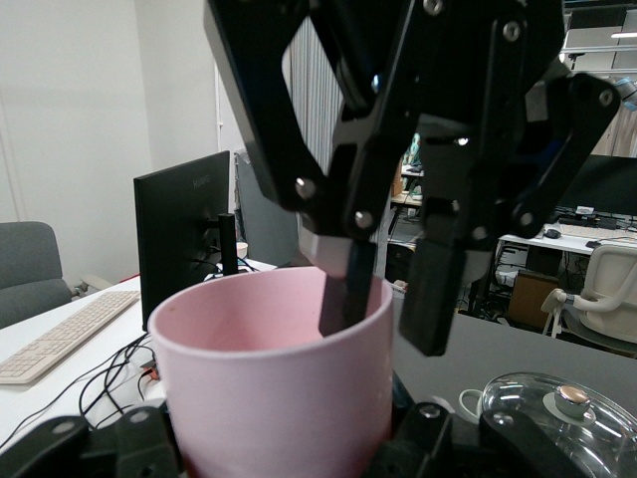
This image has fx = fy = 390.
I'd like the distance from the camera to the point at (x=183, y=321). A rough figure will do.

approx. 5 in

How much greater is the camera distance to the point at (x=156, y=27) than to the point at (x=354, y=144)? A rough figure will do.

approx. 84 in

Report the depth difference of the point at (x=181, y=141) with respect to the point at (x=307, y=381). A rough figure will do.

approx. 92 in

Depth check: is the point at (x=71, y=85) in front of the point at (x=257, y=370) from the camera's point of view?

nope

What's the 3D distance the point at (x=156, y=27) to the point at (x=183, y=321)? A rough figure will do.

approx. 105 in

